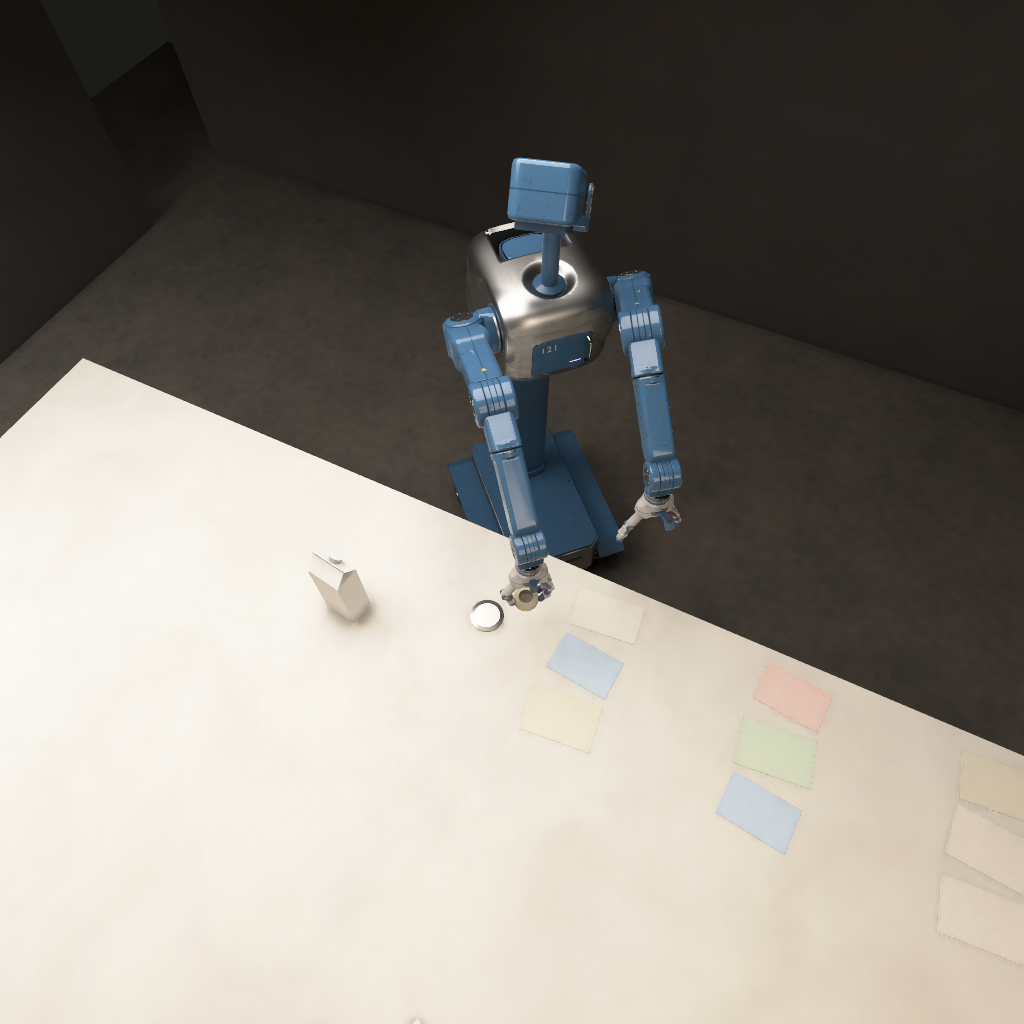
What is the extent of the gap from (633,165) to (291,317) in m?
1.73

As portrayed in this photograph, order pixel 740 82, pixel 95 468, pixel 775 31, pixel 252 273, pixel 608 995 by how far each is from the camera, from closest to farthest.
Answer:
pixel 608 995 → pixel 95 468 → pixel 775 31 → pixel 740 82 → pixel 252 273

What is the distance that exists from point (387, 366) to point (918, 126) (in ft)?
7.39

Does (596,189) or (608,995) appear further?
(596,189)

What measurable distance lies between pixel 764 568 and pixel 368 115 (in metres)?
2.79

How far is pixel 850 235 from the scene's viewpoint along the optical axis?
2924mm

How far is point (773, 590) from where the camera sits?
2.79m

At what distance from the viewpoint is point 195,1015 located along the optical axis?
59.25 inches

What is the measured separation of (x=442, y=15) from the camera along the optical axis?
2.96 m

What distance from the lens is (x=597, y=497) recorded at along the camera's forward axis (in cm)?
277.0

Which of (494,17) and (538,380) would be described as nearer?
(538,380)

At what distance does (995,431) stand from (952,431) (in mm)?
185

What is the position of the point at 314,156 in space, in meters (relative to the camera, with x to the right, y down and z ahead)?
(-1.052, -1.894, 3.892)

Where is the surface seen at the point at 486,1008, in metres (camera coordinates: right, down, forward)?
(-0.053, 1.024, 1.507)

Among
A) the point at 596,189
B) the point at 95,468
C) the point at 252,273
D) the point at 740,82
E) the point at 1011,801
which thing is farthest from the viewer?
the point at 252,273

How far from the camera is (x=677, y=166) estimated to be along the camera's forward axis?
3.02 meters

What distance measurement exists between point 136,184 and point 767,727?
4271 mm

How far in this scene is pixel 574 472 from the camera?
282.6 cm

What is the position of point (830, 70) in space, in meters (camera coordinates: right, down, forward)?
(1.088, -1.508, 2.496)

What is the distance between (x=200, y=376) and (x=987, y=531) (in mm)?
3429

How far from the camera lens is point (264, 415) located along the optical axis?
10.629 feet

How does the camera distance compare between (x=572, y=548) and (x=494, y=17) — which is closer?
(x=572, y=548)

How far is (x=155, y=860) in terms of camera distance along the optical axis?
165.4 cm
